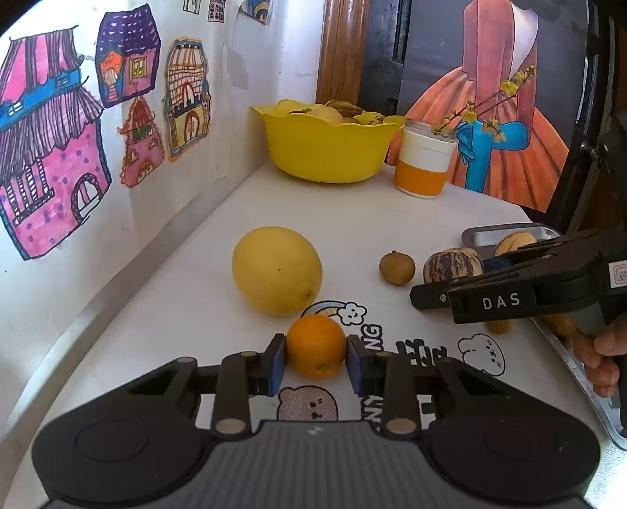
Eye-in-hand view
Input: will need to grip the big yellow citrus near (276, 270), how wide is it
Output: 5.2 cm
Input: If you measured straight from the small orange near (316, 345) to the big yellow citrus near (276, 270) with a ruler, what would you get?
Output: 4.9 cm
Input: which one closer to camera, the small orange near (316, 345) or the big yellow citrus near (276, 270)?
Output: The small orange
